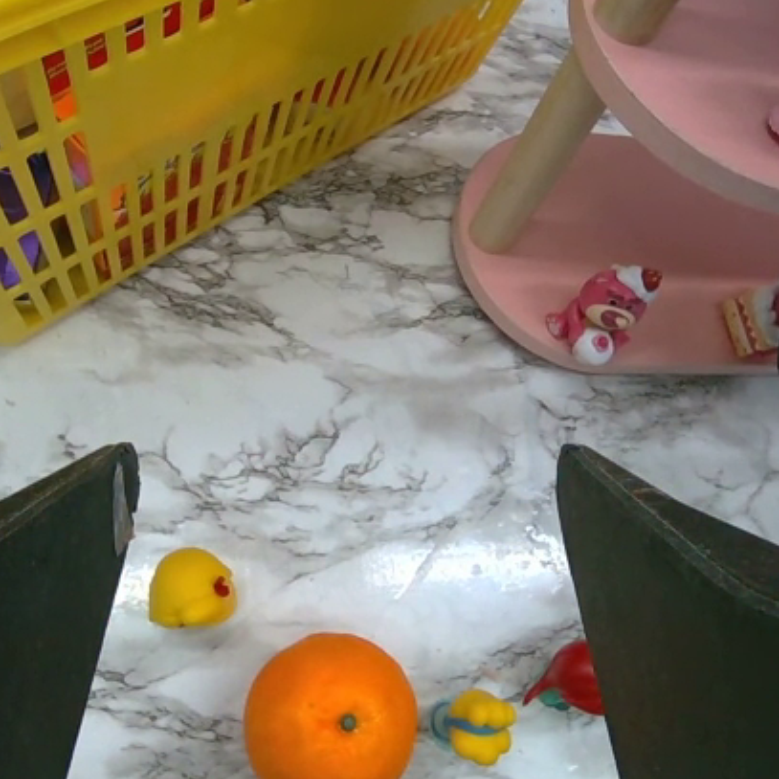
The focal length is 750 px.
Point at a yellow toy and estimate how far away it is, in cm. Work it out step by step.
Pixel: (194, 588)
Edges: (150, 588), (234, 588)
Size in the image = 234 - 150 = 84 px
Real size ≈ 3.8 cm
Distance from the camera = focal length * real size / size in the image = 750 * 3.8 / 84 = 33.9 cm
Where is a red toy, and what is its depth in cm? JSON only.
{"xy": [571, 678], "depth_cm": 36.0}
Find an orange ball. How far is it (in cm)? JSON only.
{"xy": [330, 724], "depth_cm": 30.2}
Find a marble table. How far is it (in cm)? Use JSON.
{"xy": [335, 379], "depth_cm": 43.9}
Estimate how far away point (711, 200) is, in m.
0.530
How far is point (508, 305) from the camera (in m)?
0.453
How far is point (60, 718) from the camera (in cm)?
11.5
